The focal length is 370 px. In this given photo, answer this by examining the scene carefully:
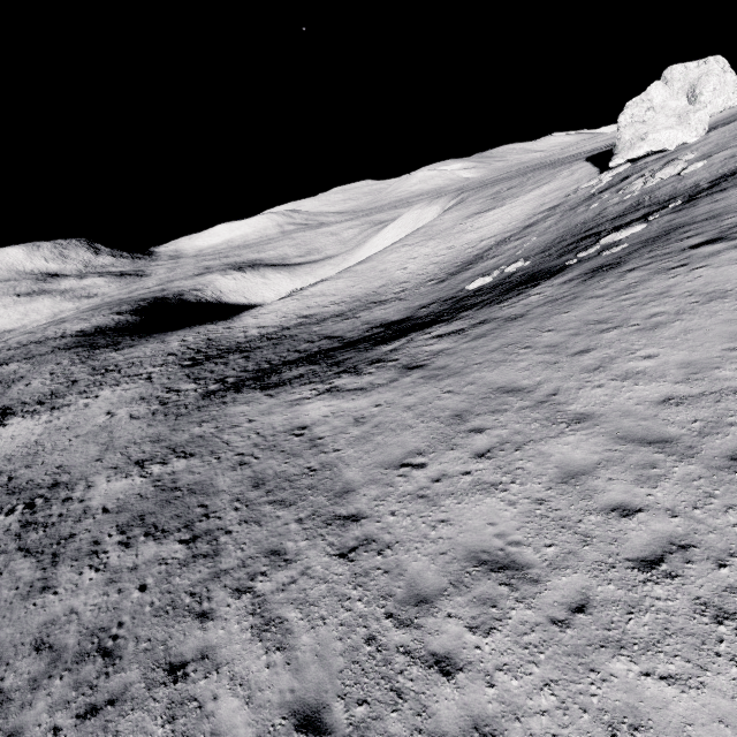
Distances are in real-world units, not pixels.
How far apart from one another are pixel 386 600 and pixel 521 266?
23.7 metres

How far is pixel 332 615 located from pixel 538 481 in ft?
17.0

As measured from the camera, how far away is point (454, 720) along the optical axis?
530 cm

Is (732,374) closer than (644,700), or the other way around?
(644,700)

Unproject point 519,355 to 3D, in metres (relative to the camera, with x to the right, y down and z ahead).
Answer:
(5.36, -0.47, 13.04)

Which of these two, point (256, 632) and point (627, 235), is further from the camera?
point (627, 235)

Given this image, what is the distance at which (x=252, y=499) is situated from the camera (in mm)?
12312

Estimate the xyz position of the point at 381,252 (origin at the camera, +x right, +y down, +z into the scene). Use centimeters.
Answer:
(214, -1870, 5953)

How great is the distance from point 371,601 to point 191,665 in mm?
4057

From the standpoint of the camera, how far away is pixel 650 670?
4.89 m

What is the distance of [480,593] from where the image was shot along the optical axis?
6.66 metres

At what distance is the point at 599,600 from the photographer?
5.79 metres

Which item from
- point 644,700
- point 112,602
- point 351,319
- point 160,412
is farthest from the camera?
point 351,319

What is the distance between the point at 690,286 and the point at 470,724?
13.3m

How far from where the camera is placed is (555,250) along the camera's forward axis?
24.5 m

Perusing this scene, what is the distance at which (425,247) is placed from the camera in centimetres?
5212

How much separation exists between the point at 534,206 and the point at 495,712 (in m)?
47.3

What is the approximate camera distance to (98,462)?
67.4 ft

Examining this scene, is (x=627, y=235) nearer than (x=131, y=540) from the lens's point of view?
No

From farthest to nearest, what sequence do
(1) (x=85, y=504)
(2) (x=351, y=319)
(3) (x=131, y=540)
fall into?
(2) (x=351, y=319), (1) (x=85, y=504), (3) (x=131, y=540)

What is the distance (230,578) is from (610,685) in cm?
824

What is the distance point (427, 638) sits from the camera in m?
6.39

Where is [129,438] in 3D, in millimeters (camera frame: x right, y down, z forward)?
(-14742, 4298, 22734)
